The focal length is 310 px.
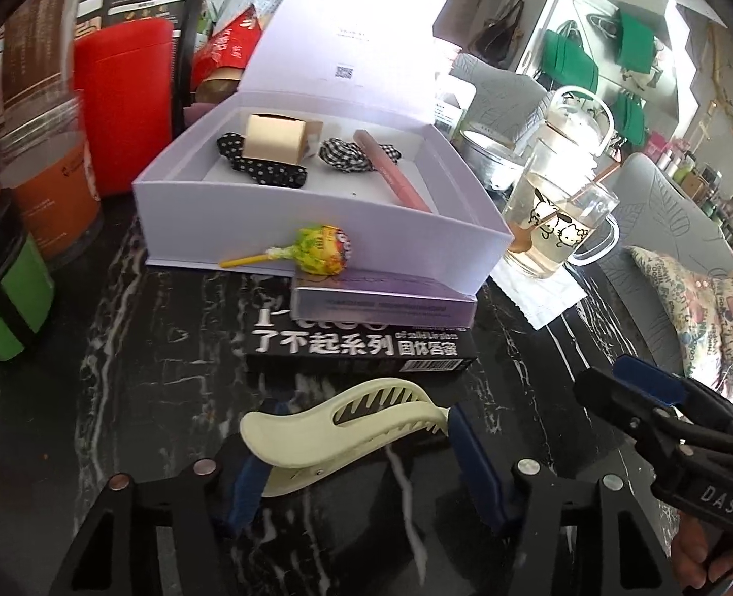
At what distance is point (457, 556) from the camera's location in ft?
0.325

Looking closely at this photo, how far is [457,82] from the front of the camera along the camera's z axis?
1.296 feet

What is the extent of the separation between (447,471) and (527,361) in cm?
10.1

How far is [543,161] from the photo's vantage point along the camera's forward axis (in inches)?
7.66

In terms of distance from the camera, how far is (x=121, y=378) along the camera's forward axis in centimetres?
11.3

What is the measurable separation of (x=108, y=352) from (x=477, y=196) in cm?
26.0

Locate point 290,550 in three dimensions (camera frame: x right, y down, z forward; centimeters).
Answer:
(-3.0, 9.7, 8.9)

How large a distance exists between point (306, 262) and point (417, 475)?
112 mm

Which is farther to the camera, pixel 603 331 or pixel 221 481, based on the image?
pixel 603 331

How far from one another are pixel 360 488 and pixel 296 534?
35 mm

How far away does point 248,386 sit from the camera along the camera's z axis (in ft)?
0.432

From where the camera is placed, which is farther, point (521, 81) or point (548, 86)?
point (548, 86)

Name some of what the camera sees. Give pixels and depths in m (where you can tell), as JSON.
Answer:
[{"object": "purple carton", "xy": [385, 302], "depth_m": 0.139}, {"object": "black carton", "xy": [360, 348], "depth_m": 0.139}, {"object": "open lilac box", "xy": [312, 218], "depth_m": 0.154}, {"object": "lollipop", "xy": [322, 249], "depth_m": 0.141}, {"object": "grey chair", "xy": [669, 218]}, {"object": "black marble table", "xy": [126, 345], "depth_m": 0.124}]

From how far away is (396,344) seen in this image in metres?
0.146

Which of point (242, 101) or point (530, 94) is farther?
point (530, 94)

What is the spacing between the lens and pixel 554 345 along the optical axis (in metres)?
0.207

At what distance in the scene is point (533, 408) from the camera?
16.3 centimetres

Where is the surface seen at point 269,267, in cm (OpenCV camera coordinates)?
(-5.6, -1.8, 17.6)
